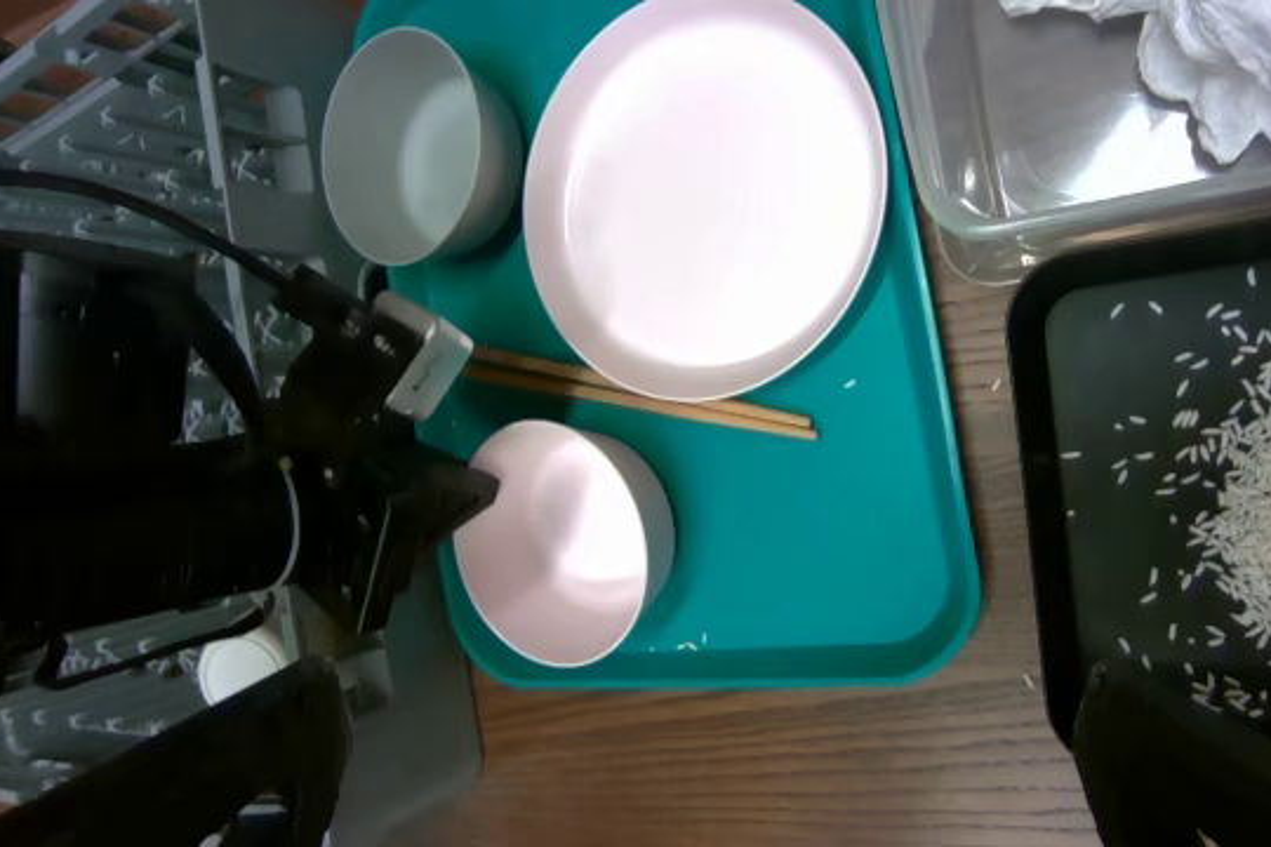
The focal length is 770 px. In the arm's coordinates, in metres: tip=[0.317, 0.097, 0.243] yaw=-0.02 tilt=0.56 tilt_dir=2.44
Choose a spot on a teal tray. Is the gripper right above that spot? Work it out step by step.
Teal tray: at (822, 591)
Going straight down, the gripper lands at: (978, 459)
Gap right in the picture ≈ -0.067 m
Gap up in the picture ≈ -0.065 m
Picture right, in the arm's axes = (cos(yaw), sin(yaw)) = (cos(-0.02), sin(-0.02)) = (1.000, -0.020)
Picture up, in the arm's axes = (-sin(yaw), cos(yaw)) = (0.020, 1.000)
Move = gap right × picture right + gap up × picture up = -0.067 × (1.000, -0.020) + (-0.065) × (0.020, 1.000) = (-0.068, -0.064) m
Target = tip + move = (0.317, 0.097) + (-0.068, -0.064) = (0.249, 0.033) m
Length of the move = √((-0.068)² + (-0.064)²) = 0.093 m
Lined up (within 0.02 m)? 0.093 ≥ 0.02, so no
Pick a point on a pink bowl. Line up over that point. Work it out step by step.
Pink bowl: at (566, 549)
Going straight down, the gripper lands at: (978, 459)
Gap right in the picture ≈ -0.210 m
Gap up in the picture ≈ -0.061 m
Picture right, in the arm's axes = (cos(yaw), sin(yaw)) = (cos(-0.02), sin(-0.02)) = (1.000, -0.020)
Picture up, in the arm's axes = (-sin(yaw), cos(yaw)) = (0.020, 1.000)
Move = gap right × picture right + gap up × picture up = -0.210 × (1.000, -0.020) + (-0.061) × (0.020, 1.000) = (-0.211, -0.057) m
Target = tip + move = (0.317, 0.097) + (-0.211, -0.057) = (0.106, 0.040) m
Length of the move = √((-0.211)² + (-0.057)²) = 0.219 m
Already lined up (within 0.02 m)? 0.219 ≥ 0.02, so no
